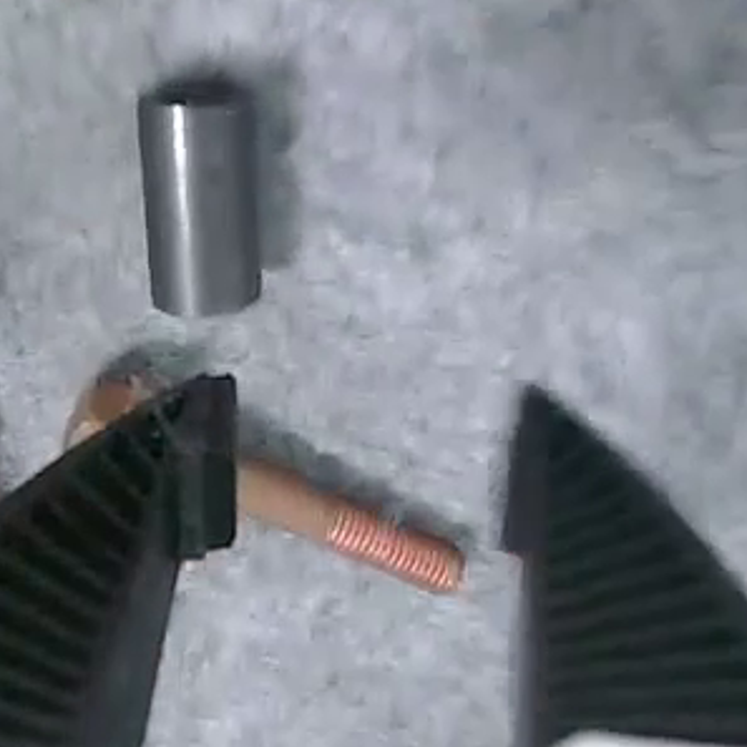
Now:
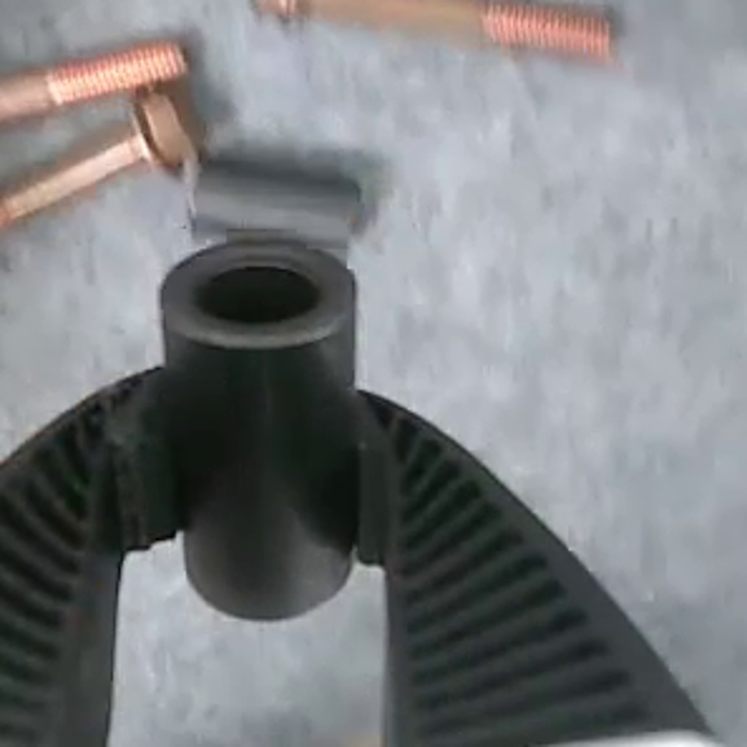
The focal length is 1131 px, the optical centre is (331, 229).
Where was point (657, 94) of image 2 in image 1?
[486, 619]
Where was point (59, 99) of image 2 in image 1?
out of view
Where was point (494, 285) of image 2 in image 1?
[251, 743]
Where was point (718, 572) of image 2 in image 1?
out of view
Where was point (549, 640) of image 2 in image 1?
on the gripper
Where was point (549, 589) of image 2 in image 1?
on the gripper
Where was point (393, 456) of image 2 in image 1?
on the gripper
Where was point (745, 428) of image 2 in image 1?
out of view
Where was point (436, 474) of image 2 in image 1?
on the gripper
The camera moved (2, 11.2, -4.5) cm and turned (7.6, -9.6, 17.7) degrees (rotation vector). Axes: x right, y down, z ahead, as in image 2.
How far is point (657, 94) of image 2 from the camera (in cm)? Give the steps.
Match in image 1: (486, 619)
Lens distortion: small
Without the rotation = (486, 619) rotated by (-7.6, 9.6, -17.7) degrees = (847, 713)
Disparity in y = 713 − 94 = 619 px
Pixels from centre = 713 − 229 = 484 px
Depth = (focal length × move down − pixels from centre × move ahead) ÷ disparity = (1131 × 11.2 − 484 × (-4.5)) ÷ 619 = (12667.2 − (-2178)) ÷ 619 = 14845.2 ÷ 619 = 24.0 cm
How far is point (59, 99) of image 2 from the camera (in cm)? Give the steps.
Match in image 1: out of view, so can't triangulate
Depth ≈ 24.0 cm
